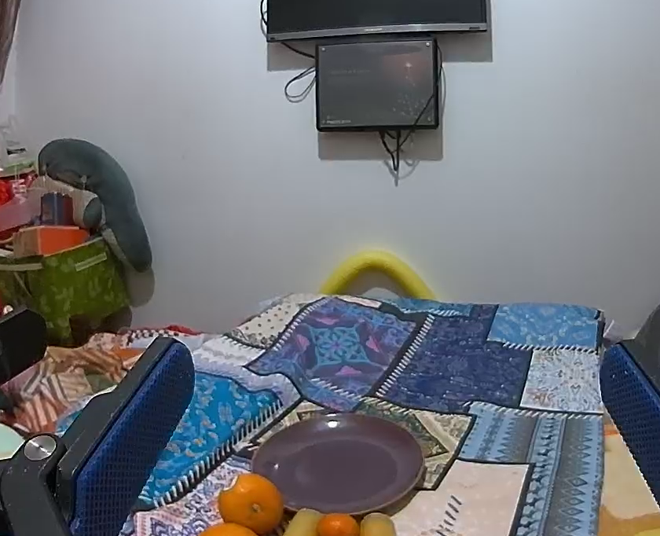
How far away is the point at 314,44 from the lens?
1.51m

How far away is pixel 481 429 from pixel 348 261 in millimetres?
1113

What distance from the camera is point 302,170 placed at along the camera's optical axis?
1637 mm

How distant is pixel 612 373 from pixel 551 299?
5.307 feet

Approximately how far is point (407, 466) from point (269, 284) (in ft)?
4.29

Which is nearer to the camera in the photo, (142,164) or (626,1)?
(626,1)

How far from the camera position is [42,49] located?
1760 mm

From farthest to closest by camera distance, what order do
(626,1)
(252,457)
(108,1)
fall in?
1. (108,1)
2. (626,1)
3. (252,457)

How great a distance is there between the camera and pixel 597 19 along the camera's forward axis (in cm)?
126.8

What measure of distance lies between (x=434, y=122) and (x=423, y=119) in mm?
36

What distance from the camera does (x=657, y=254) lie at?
4.681 feet

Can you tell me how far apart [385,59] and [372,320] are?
2.970ft

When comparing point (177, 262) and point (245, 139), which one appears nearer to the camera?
point (245, 139)

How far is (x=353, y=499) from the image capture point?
18.65 inches

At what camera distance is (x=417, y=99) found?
1413mm

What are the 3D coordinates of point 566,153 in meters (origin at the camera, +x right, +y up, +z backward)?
(0.765, 0.363, -1.417)

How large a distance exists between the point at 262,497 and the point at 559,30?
1.55m

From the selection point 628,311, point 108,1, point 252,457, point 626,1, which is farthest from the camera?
point 108,1

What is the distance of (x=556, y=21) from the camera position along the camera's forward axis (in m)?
1.31

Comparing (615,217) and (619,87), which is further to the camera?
(615,217)

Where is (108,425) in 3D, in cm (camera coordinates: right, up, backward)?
(-4.5, -3.2, -8.7)

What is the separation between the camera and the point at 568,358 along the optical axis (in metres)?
0.69

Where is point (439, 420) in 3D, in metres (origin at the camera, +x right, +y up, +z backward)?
(0.145, -0.213, -0.636)
